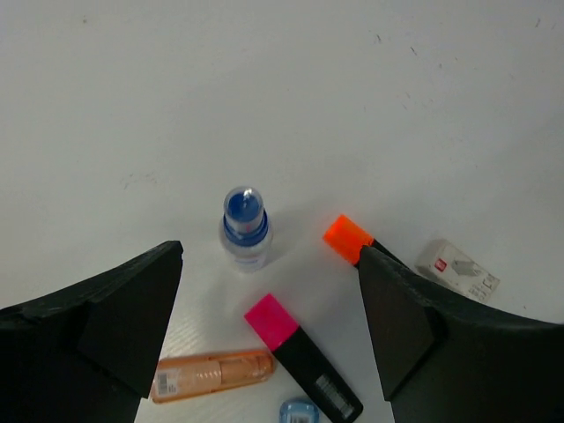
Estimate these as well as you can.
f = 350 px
- Estimate how far from the lens the pink-tipped highlighter located at x=300, y=357 is.
- 24.1 centimetres
- How far is the blue-capped bottle located at x=244, y=228 from me, looking through this camera?
- 16.1 centimetres
- Depth to the spot at x=288, y=212, please.
- 28.3 centimetres
- quick q: the spot at x=135, y=402 farther from cam than the translucent orange pen located at x=211, y=374? True or false?
- false
- How far does the spot at x=115, y=241 sit from the white eraser located at x=457, y=270?
- 26.5 centimetres
- What depth would a depth sensor at the camera report for the orange-tipped highlighter located at x=347, y=240?
- 26.6 centimetres
- What is the Euclidean distance between the pink-tipped highlighter located at x=300, y=357 and the blue-capped bottle located at x=244, y=228?
- 12.6 centimetres
